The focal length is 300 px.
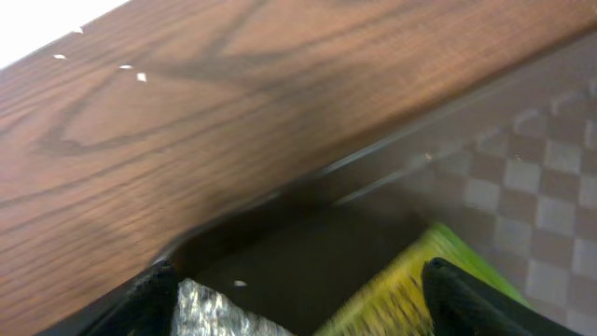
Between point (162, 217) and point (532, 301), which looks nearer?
point (532, 301)

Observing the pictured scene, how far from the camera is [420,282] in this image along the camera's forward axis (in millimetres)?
111

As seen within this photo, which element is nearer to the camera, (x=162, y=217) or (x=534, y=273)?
(x=534, y=273)

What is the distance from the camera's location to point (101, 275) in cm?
14.6

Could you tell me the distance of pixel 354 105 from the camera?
154 mm

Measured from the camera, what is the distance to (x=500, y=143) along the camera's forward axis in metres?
0.126

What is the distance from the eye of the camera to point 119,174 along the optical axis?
6.64 inches

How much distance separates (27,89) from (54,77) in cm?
2.2

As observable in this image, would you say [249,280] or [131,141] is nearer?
[249,280]

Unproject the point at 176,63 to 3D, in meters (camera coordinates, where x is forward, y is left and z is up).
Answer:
(0.194, 0.080, 0.067)

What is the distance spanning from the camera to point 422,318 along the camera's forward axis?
10.6cm

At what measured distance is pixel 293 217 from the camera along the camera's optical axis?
5.26 inches

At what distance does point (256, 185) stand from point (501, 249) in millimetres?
104

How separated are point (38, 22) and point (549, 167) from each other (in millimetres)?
331

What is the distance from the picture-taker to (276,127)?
0.158 m

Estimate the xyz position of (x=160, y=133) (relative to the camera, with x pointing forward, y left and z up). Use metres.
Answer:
(0.174, 0.080, 0.020)

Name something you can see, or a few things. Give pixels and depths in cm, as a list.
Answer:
- crumpled foil ball (210, 313): 12.5 cm
- green-yellow wrapper (410, 289): 11.1 cm

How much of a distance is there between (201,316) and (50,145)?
0.154 meters
